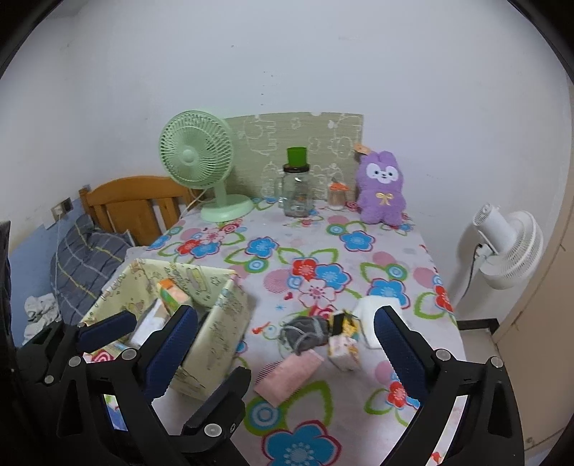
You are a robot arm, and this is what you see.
Q1. Depth estimate for the small printed pack at (344,350), please. I need it in centimetres. Format: JSON
A1. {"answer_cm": 22.2}

Q2. Depth to the point at (134,244), please. I need it in centimetres. Format: JSON
A2. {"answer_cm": 92.7}

Q3. Say the depth of the green desk fan. I need it in centimetres. Format: JSON
A3. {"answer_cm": 47.1}

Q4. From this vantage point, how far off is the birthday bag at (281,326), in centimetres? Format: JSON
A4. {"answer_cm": null}

